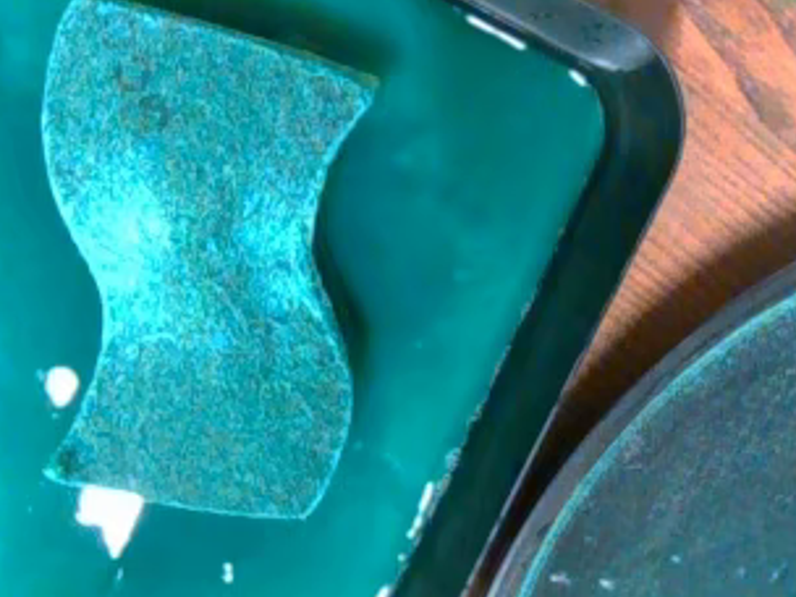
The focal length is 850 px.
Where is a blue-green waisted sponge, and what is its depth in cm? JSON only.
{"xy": [189, 263], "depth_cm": 19.7}
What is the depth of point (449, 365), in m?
0.24
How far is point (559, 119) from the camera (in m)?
0.23
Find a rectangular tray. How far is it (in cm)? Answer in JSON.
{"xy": [634, 121], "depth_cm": 21.9}
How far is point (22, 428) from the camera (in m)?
0.22
